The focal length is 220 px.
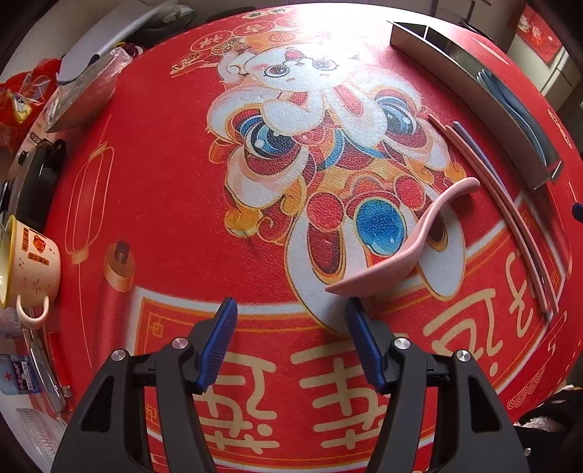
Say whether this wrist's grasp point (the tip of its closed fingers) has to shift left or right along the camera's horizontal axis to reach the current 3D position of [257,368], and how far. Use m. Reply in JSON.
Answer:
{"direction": "left", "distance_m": 0.020}

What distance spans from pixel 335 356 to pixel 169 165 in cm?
19.3

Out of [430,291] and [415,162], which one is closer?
[430,291]

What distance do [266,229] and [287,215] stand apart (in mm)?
16

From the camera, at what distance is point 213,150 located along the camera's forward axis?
16.5 cm

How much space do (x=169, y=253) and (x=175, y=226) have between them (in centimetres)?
2.0

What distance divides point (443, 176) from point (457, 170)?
0.066 ft

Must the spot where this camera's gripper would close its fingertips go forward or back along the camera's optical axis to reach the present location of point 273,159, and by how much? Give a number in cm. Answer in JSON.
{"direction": "forward", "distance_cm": 2.5}

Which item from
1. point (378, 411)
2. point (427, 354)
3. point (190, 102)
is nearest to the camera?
point (427, 354)

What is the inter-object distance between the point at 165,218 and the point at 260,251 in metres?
0.082

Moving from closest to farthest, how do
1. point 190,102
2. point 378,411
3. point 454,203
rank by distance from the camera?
point 378,411 → point 454,203 → point 190,102

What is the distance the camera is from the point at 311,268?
0.440 ft

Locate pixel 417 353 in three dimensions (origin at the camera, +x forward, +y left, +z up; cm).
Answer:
(6.7, -4.9, -4.2)

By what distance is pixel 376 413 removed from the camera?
0.346 ft

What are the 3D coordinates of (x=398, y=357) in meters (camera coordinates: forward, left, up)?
(0.069, -0.041, -0.043)

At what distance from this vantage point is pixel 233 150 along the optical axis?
162 mm

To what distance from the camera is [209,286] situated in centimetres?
13.7

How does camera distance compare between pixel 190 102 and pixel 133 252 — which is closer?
pixel 133 252

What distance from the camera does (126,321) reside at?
0.135 meters

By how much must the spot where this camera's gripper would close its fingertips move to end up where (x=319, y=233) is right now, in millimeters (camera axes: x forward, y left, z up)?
(8, -19, 40)

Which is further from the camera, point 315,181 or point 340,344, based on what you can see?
point 315,181

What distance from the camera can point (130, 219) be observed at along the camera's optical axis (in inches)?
6.19

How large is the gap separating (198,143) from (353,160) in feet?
0.421

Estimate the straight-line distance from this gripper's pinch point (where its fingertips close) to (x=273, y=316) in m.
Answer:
0.013

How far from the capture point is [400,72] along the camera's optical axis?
0.580ft

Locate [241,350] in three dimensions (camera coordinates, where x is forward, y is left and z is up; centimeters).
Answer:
(12.5, 2.9, -6.7)

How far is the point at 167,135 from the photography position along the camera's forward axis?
177 mm
